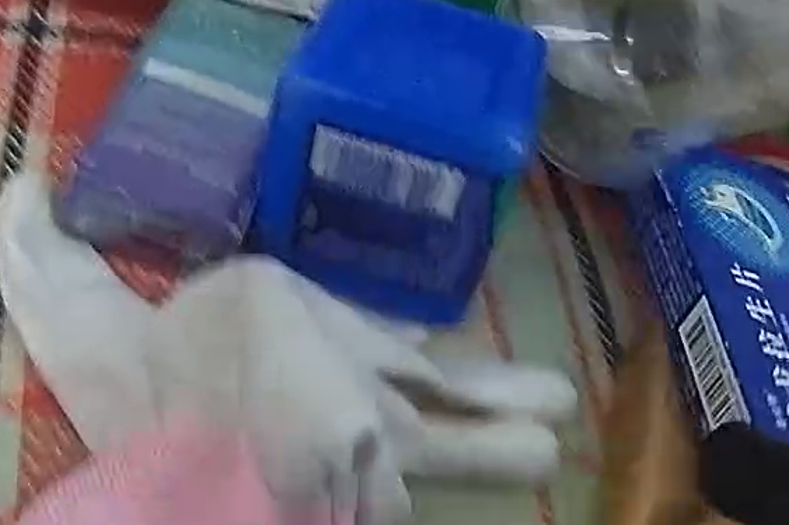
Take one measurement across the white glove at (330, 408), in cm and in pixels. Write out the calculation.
Actual span ≈ 12.1 cm
Edge pixels: (2, 288), (533, 483)
Span in the image = sqrt((533 - 2)^2 + (483 - 288)^2) = 566 px
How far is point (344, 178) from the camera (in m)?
0.217
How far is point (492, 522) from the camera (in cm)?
21.6
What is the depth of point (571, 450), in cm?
23.6
